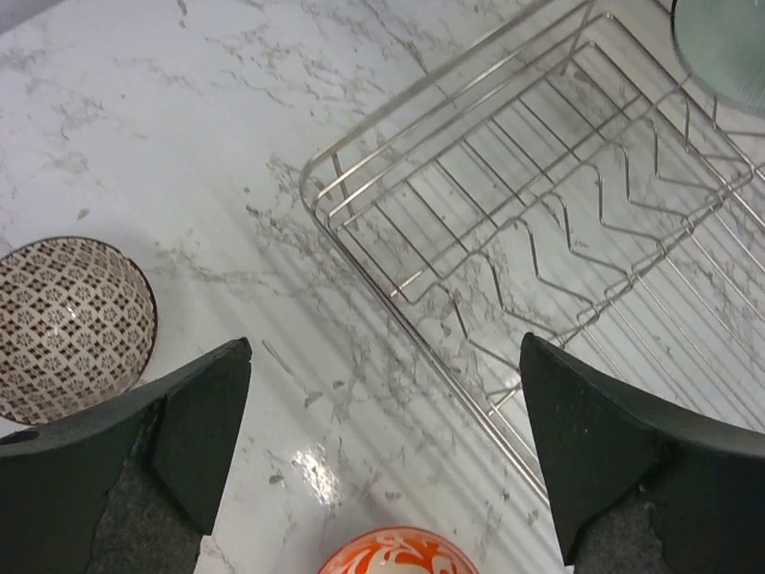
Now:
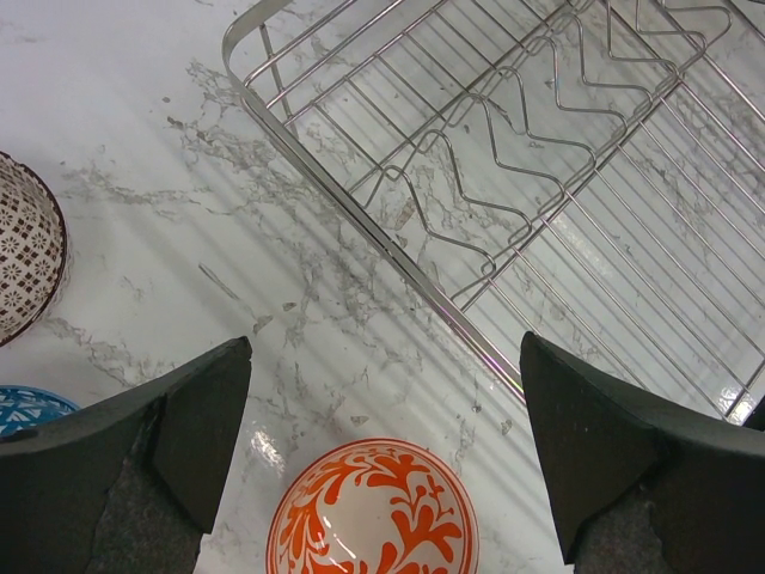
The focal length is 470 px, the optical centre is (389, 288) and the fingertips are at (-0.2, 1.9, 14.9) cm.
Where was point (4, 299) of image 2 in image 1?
[101, 361]
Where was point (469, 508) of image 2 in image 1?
out of view
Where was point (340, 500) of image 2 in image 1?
[369, 571]
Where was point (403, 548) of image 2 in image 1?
out of view
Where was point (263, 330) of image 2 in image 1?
[313, 405]
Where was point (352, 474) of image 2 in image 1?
[381, 550]
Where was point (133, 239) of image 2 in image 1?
[208, 314]
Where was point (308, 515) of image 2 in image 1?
out of view
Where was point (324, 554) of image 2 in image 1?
out of view
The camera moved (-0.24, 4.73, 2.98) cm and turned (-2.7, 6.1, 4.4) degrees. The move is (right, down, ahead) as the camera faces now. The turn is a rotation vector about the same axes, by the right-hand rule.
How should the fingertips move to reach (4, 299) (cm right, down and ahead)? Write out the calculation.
Match in image 1: (101, 361)
Lens distortion: small
Corrected for the turn = (101, 361) rotated by (2.7, -6.1, -4.4) degrees = (36, 368)
Shift in y = 368 - 299 = 69 px
Pixels from centre = 368 - 288 = 80 px
Depth = (focal length * move down - pixels from centre * move ahead) / shift = (470 * 4.73 - 80 * 2.98) / 69 = (2223.1 - 238.4) / 69 = 1984.7 / 69 = 28.8 cm
Right of the camera ≈ -24.0 cm
Down from the camera ≈ 0.7 cm
Offset = (right, down, depth) - fingertips = (-24.0, 0.7, 28.8) - (-0.2, 1.9, 14.9) = (-23.8, -1.2, 13.9) cm
Between the fingers? no
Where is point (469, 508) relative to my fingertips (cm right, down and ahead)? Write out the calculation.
Match in image 1: out of view, so can't triangulate
Depth by eye ≈ 25.7 cm
Right of the camera ≈ 4.4 cm
Down from the camera ≈ 12.2 cm
Offset = (right, down, depth) - fingertips = (4.4, 12.2, 25.7) - (-0.2, 1.9, 14.9) = (4.6, 10.3, 10.8) cm
Between the fingers? no
